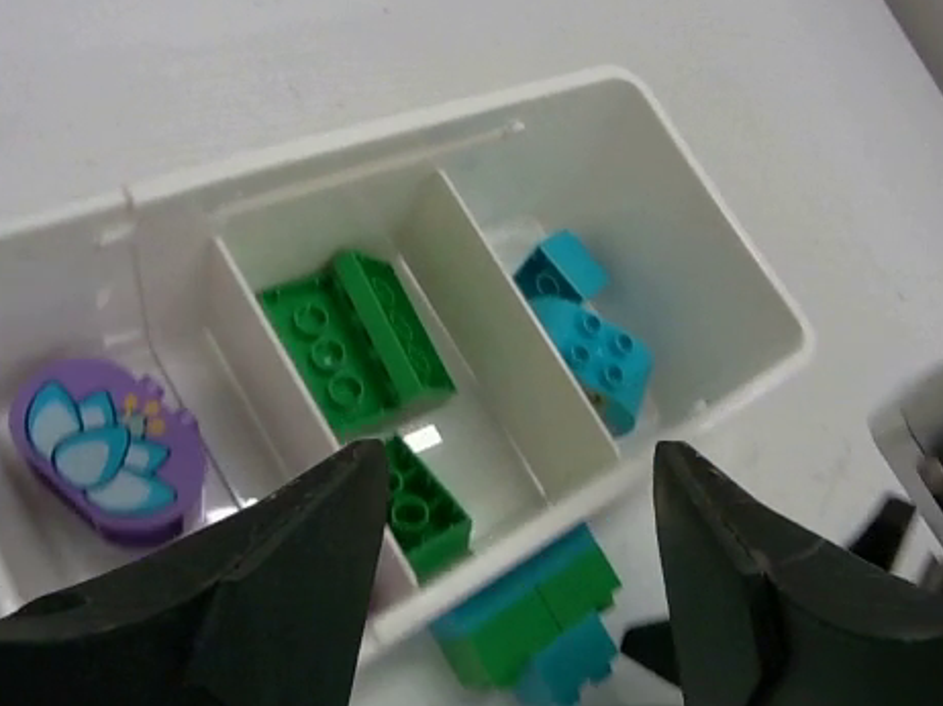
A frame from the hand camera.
Q1. If the purple lego at (96,431) and the small green plastic brick at (405,347) were packed into a tray keeping their left-to-right order from the photo, which end would the purple lego at (96,431) go in, right or left?
A1. left

Q2. Hit the white tray at (141,276) sideways toward the nearest side edge of the frame. Which way is that, right or left?
A2. left

Q3. To place a caption next to the purple lego at (96,431) outside the gap between the purple lego at (96,431) and the gripper, should it sit to the left or right of the purple lego at (96,431)?
A3. left

